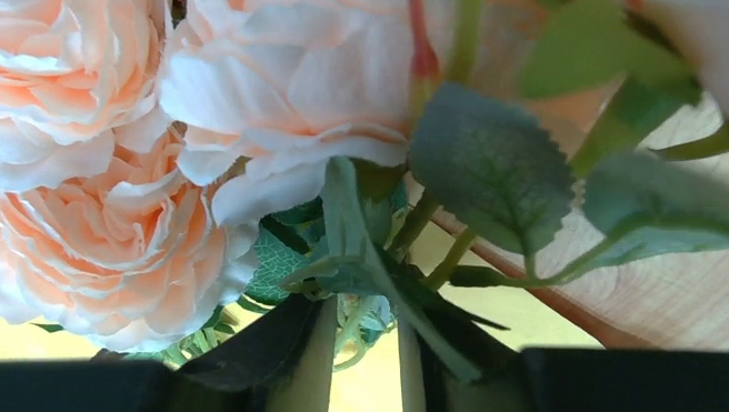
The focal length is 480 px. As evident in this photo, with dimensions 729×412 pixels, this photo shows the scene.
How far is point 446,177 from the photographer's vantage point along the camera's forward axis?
0.085m

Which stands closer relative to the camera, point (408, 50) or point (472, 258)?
point (408, 50)

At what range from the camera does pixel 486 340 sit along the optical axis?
0.084 m

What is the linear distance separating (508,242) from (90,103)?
3.14 inches

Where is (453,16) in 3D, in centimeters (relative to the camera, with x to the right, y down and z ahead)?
(1.5, -3.3, 8.2)

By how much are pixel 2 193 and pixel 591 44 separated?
4.42 inches

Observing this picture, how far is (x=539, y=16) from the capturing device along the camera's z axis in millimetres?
83

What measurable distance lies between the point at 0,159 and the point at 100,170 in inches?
0.65

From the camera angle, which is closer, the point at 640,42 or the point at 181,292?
the point at 640,42

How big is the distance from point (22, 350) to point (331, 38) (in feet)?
1.394

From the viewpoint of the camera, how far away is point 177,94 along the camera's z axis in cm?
8.5

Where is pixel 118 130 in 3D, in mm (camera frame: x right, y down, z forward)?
(-49, -15, 95)

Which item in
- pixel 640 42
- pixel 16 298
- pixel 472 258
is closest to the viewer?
pixel 640 42

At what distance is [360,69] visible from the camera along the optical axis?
8.2cm

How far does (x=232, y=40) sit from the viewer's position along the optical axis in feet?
0.266

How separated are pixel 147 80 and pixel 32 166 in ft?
0.086

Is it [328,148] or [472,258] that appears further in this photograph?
[472,258]

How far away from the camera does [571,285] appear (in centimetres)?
12.7

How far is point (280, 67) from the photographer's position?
0.268 feet

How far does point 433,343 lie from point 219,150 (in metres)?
0.052

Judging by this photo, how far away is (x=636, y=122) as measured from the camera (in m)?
0.084

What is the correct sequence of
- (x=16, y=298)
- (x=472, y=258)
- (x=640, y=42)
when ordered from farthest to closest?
1. (x=472, y=258)
2. (x=16, y=298)
3. (x=640, y=42)

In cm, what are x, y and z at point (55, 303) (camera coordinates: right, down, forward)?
(-6.4, 2.0, 9.7)
